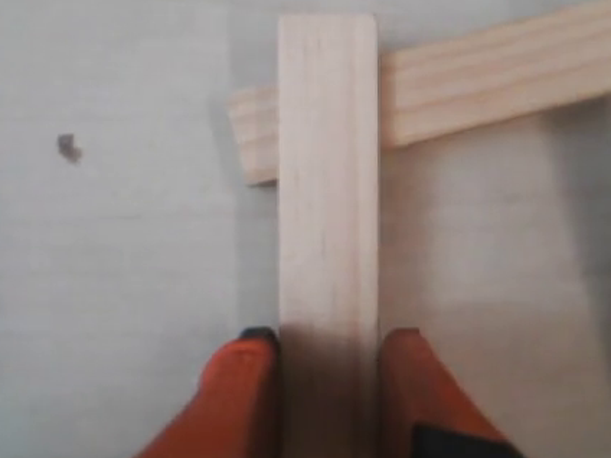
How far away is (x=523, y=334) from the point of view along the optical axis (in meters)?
0.150

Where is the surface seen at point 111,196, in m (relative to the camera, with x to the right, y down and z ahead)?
(-0.036, -0.006, 0.132)

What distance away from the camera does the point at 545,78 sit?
13.4cm

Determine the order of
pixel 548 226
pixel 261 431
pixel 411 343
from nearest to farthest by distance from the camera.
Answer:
pixel 261 431 → pixel 411 343 → pixel 548 226

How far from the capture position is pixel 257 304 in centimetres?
13.5

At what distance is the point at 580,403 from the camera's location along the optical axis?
5.95 inches

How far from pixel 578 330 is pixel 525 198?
30 mm

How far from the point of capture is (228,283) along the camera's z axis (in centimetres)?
13.5

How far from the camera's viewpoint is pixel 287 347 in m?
0.114

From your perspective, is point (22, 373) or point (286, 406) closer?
point (286, 406)

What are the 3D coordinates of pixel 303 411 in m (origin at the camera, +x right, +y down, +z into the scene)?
(0.000, 0.023, 0.090)

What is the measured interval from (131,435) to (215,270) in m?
0.032

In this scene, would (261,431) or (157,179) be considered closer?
(261,431)

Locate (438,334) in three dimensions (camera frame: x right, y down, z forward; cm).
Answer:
(2.7, 2.2, 14.5)

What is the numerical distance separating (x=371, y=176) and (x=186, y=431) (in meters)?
0.055

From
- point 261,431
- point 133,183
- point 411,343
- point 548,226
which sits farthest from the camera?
point 548,226

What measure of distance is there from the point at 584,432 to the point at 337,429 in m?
0.075

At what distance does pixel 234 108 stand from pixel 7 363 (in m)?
0.059

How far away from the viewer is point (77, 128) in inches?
5.16

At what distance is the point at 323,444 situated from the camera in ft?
0.329

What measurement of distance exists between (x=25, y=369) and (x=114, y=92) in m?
0.052

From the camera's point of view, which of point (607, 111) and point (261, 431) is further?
point (607, 111)

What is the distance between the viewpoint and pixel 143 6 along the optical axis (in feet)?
0.445
